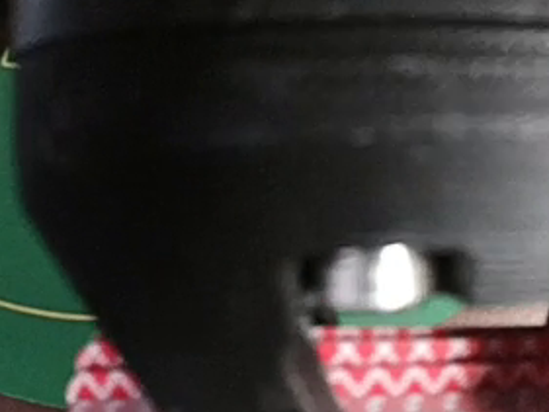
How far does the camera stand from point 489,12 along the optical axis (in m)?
0.027

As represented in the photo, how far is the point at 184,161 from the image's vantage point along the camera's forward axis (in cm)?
3.0

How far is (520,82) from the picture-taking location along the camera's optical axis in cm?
2.7

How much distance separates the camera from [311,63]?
2.9 centimetres

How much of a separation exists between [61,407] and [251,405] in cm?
23.2

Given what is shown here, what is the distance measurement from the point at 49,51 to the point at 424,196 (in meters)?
0.019

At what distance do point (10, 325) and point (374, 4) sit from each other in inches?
9.93

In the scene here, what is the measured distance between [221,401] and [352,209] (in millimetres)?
14

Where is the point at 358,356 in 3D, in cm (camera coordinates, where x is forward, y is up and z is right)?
(6.5, -1.5, 0.8)

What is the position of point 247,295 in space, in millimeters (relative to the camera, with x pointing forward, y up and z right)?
(33, -5, -1)

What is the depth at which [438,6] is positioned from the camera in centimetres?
2.7

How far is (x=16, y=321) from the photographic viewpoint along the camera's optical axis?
248 mm

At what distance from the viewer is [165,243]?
1.26 inches

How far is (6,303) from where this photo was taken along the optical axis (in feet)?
0.816

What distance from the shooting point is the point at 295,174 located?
0.030m

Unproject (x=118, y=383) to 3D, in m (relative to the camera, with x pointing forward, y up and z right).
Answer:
(0.068, -0.019, -0.017)
